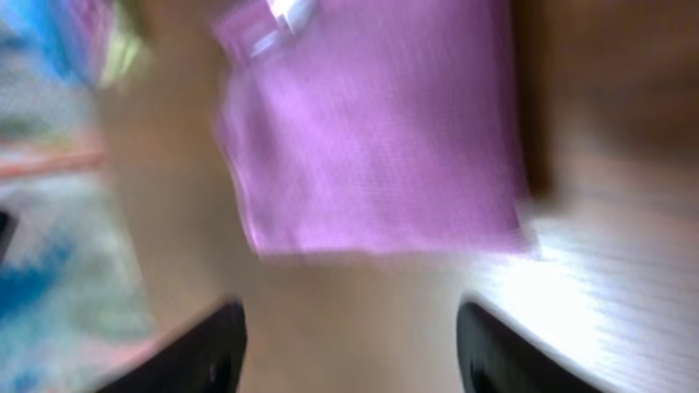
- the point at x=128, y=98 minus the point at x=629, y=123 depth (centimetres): 35.2
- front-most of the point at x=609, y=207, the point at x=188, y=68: point at x=609, y=207
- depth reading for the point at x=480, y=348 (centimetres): 7.6
